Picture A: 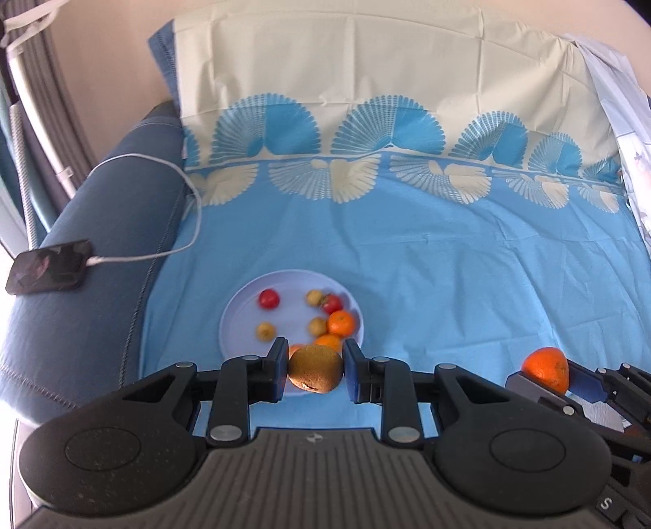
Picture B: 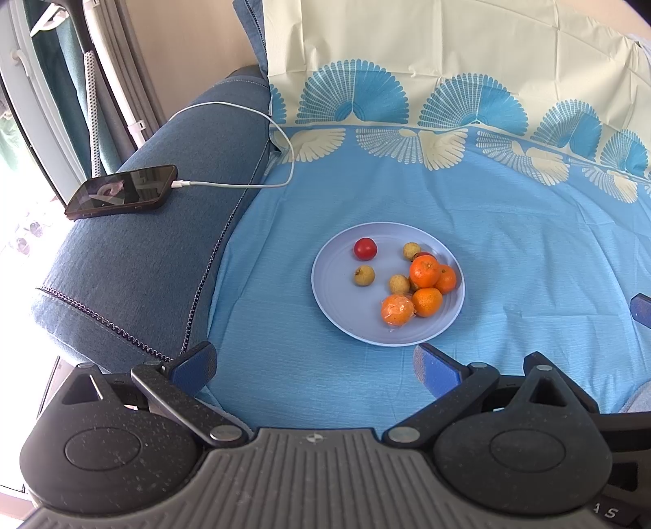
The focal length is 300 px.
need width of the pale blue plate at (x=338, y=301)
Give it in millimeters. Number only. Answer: 196
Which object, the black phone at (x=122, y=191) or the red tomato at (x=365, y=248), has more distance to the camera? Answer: red tomato
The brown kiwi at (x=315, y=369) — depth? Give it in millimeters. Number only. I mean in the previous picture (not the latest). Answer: 127
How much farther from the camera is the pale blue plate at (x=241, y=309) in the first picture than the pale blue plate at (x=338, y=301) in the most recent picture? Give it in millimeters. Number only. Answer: 57
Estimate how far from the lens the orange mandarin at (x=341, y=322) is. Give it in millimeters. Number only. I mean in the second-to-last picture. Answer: 396
